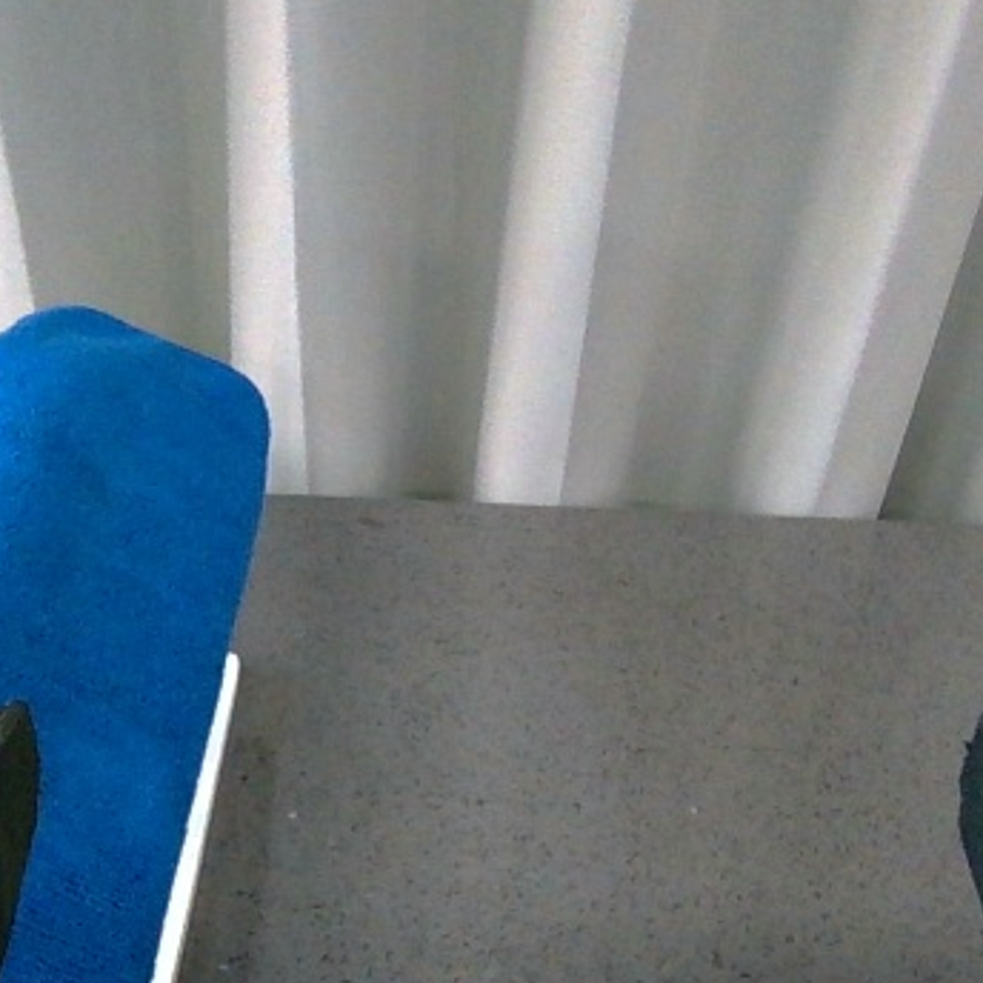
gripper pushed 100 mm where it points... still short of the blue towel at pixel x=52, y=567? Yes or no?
yes

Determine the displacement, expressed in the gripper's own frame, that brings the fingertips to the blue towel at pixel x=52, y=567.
You'd move 107 mm left, 112 mm down and 206 mm forward.

